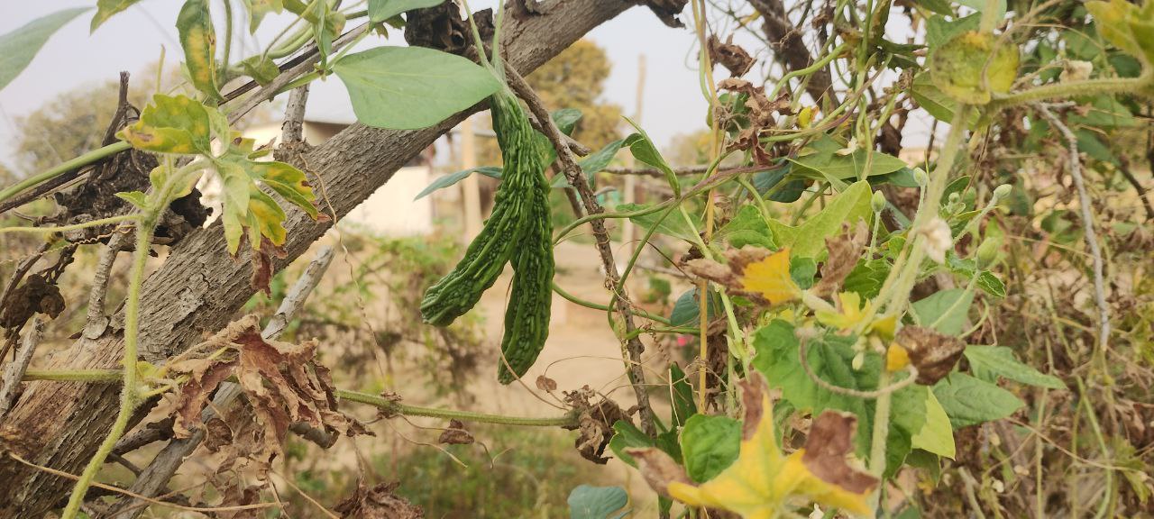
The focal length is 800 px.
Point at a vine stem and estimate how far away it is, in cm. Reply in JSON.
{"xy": [342, 392], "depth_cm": 46.3}
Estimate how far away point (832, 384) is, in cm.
31.5
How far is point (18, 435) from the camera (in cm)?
43.8
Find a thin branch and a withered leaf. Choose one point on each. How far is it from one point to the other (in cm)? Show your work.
Thin branch: at (599, 235), depth ≈ 49.6 cm
Withered leaf: at (266, 391), depth ≈ 39.8 cm
Gap across the image ≈ 18.7 cm
Depth gap = 49.6 - 39.8 = 9.8 cm
Straight-line distance = sqrt(gap across the image^2 + depth gap^2) = sqrt(18.7^2 + 9.8^2) = 21.1 cm
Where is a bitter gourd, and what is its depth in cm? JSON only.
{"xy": [509, 243], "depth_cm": 46.0}
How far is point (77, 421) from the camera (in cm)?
45.3
